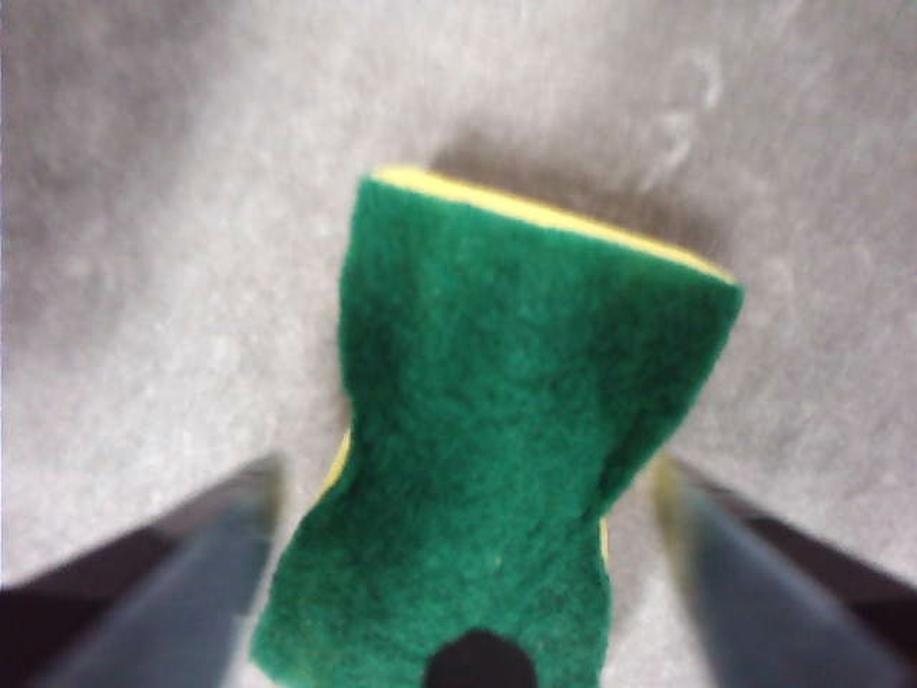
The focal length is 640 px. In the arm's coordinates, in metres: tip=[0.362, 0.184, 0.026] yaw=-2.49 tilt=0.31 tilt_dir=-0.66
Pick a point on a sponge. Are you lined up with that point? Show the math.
Sponge: at (502, 430)
Where the gripper would land: (469, 466)
Offset right in the image ≈ 0.008 m
Offset up in the image ≈ 0.012 m
Image right, in the arm's axes = (cos(yaw), sin(yaw)) = (cos(-2.49), sin(-2.49)) = (-0.795, -0.606)
Image up, in the arm's axes = (-sin(yaw), cos(yaw)) = (0.606, -0.795)
Move = offset right · image right + offset up · image up = 0.008 · (-0.795, -0.606) + 0.012 · (0.606, -0.795) = (0.001, -0.014) m
Target = tip + move = (0.362, 0.184) + (0.001, -0.014) = (0.363, 0.170) m
Length of the move = √(0.001² + (-0.014)²) = 0.014 m
Lined up (within 0.02 m)? 0.014 < 0.02, so yes
